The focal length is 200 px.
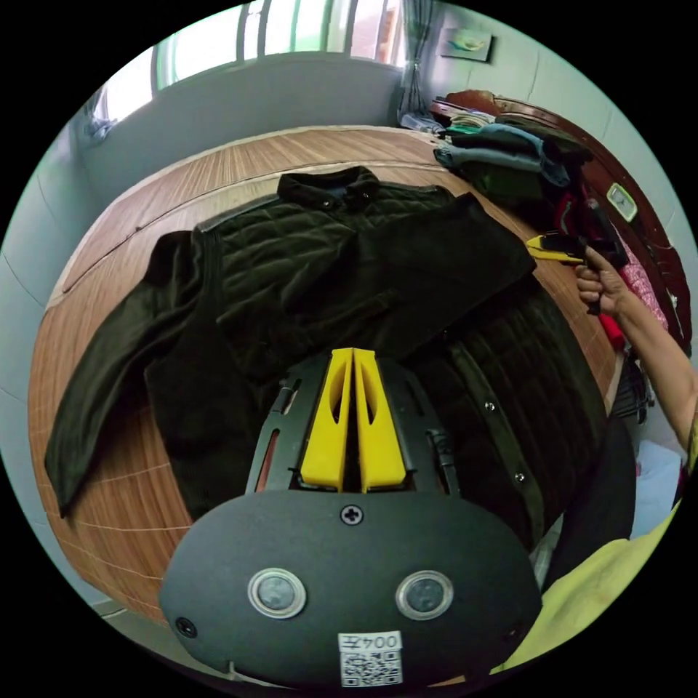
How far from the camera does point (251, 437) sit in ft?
0.531

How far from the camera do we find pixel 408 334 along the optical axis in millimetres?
212

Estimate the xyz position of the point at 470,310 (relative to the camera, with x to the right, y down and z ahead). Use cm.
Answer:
(16.1, -6.0, 24.3)

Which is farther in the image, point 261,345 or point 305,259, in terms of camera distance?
point 305,259

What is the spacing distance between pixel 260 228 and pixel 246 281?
113 mm

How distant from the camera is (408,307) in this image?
8.81 inches

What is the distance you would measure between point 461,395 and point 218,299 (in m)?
0.301

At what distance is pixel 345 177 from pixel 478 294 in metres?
0.367

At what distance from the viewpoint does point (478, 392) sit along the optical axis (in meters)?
0.196

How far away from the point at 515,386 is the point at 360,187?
0.410 metres

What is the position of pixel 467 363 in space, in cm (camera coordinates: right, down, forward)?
(13.1, 1.0, 20.9)

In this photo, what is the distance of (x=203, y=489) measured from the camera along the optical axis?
0.435 ft

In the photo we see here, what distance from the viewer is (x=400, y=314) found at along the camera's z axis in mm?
218

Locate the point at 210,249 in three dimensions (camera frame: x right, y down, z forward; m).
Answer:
(-0.214, -0.161, 0.244)

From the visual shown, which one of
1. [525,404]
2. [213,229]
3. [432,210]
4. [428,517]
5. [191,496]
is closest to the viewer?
[428,517]

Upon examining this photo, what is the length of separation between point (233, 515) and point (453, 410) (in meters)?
0.203

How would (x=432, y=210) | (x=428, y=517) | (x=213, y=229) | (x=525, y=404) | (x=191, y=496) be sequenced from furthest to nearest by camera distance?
1. (x=432, y=210)
2. (x=213, y=229)
3. (x=525, y=404)
4. (x=191, y=496)
5. (x=428, y=517)

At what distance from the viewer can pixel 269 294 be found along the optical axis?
22.0 centimetres

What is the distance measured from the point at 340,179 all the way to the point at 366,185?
0.075 metres

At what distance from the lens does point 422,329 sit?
0.218 meters

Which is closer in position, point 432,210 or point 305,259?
point 305,259

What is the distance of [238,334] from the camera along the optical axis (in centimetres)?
19.7
